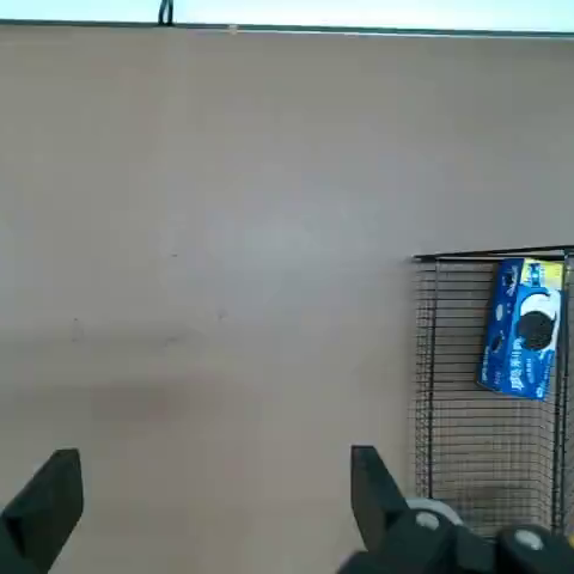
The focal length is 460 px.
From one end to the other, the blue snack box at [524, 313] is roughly 17.3 centimeters.
